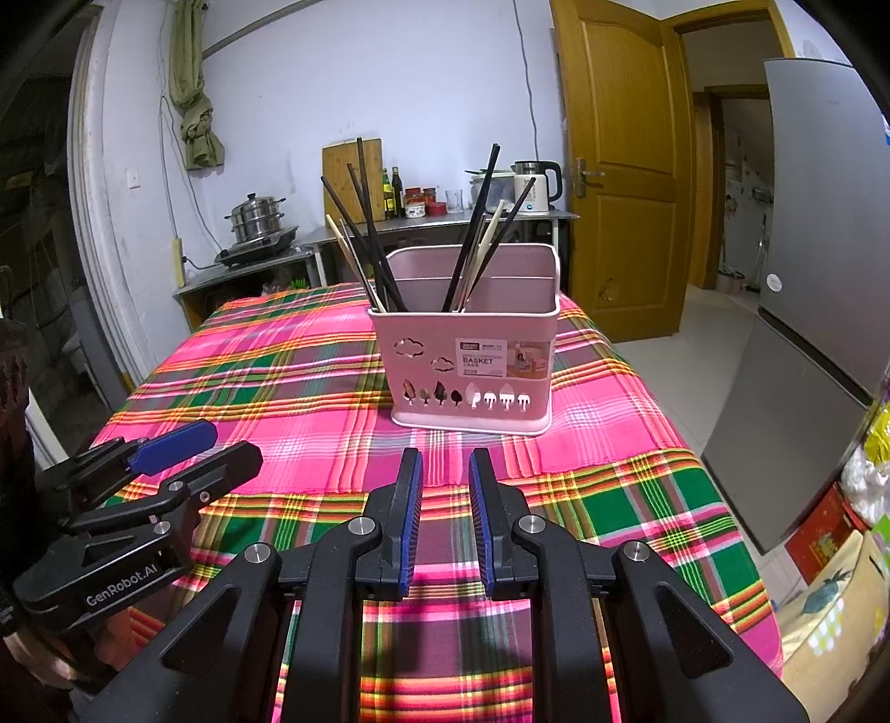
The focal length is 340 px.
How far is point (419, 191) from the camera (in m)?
1.524
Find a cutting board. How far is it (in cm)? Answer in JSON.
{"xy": [335, 157], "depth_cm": 139.5}
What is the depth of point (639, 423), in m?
0.260
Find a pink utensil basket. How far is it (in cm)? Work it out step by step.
Position in the image: (477, 370)
Endpoints: (377, 339), (554, 339)
Size in pixels = 554 − 377 = 177 px
Actual size ≈ 13.5 cm
Distance from the camera = focal length × actual size ÷ size in pixels = 340 × 13.5 ÷ 177 = 25.9 cm
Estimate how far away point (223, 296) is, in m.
1.401
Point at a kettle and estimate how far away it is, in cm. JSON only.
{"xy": [539, 199], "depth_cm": 121.8}
